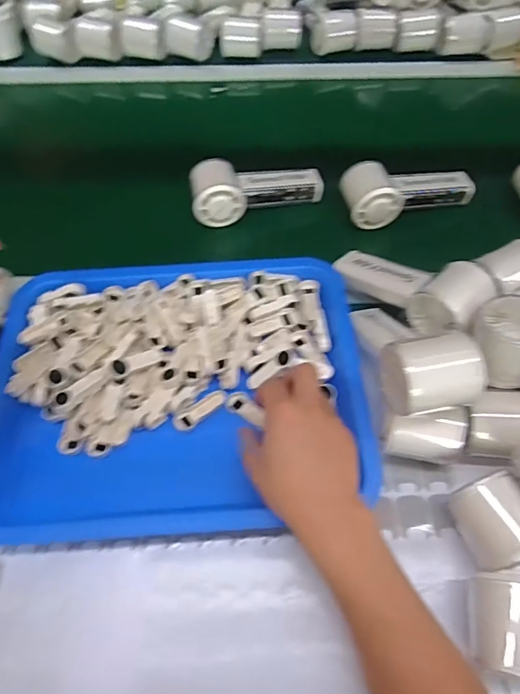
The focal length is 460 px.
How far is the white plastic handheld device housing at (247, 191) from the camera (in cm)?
54.7
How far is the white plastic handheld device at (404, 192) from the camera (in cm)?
54.7
